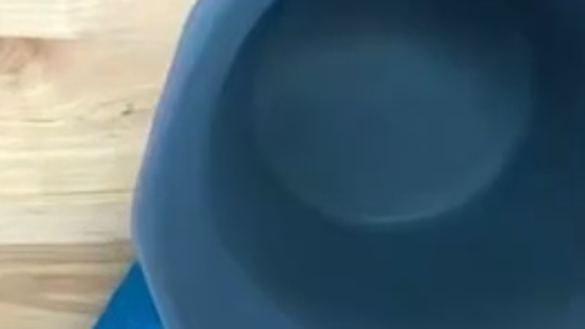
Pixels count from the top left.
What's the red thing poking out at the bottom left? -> It's bright blue, not red.
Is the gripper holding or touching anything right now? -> No gripper fingers are visible in this view, so I can't tell whether it's holding or touching anything.
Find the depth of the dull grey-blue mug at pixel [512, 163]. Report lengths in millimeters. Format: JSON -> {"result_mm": 171}
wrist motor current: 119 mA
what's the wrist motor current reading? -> 119 mA
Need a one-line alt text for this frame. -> Close-up looking down into an empty container on a pale wooden surface.
